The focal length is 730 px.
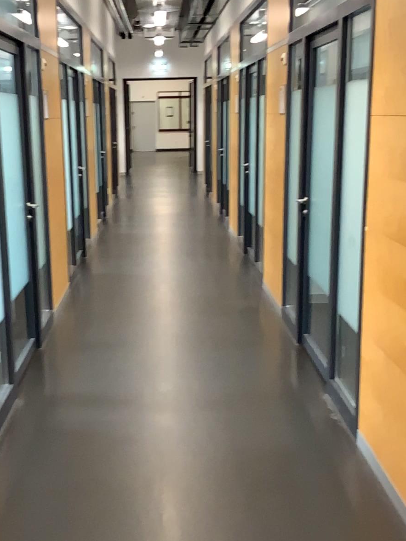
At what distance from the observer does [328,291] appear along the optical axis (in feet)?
16.1

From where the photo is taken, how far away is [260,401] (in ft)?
13.6

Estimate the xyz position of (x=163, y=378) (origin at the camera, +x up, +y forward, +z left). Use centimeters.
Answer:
(-66, 449, 24)

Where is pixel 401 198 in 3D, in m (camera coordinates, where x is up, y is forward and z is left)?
(0.27, 2.83, -0.75)

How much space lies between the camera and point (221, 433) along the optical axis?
3.75 metres

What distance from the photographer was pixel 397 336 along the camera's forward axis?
2.91 metres

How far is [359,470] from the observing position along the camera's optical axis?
11.0 ft

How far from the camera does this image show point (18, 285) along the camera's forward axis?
13.7 feet

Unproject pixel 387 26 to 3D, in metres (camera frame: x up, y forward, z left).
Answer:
(0.93, 2.82, -0.70)

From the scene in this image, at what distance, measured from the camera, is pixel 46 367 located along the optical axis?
4.65 metres

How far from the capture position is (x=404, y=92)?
2.73m

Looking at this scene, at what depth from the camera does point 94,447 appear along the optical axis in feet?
11.7
